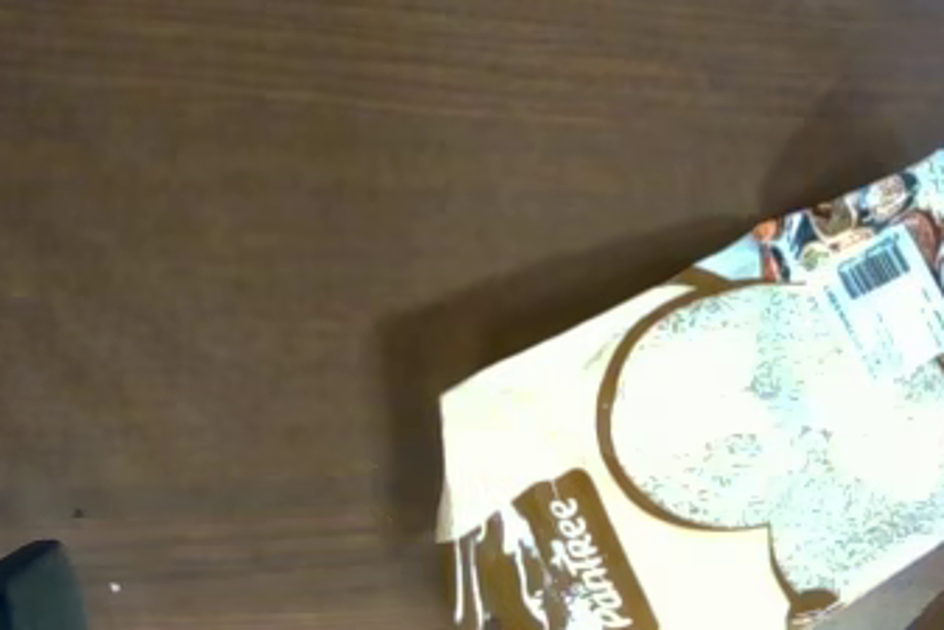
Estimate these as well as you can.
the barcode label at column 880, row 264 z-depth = 13 inches
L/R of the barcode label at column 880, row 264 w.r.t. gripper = Right
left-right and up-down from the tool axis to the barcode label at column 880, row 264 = Right: 5 inches, then down: 3 inches
